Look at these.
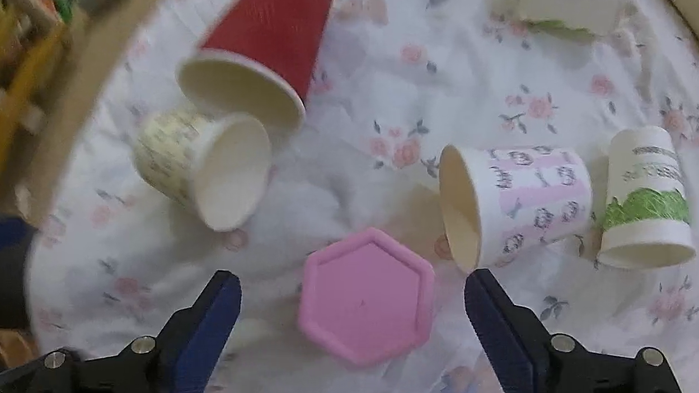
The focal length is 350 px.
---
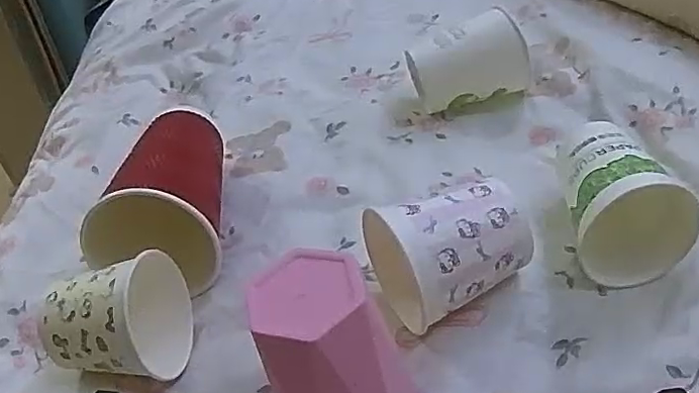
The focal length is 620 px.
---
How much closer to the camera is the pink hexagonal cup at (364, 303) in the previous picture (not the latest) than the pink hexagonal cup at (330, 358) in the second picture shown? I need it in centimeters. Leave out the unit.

11.7

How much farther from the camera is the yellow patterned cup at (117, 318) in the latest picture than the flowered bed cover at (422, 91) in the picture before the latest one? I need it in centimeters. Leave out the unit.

5.4

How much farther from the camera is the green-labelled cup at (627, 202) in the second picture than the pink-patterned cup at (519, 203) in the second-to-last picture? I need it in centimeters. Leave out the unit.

15.5

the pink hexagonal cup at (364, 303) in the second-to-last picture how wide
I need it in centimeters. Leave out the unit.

4.8

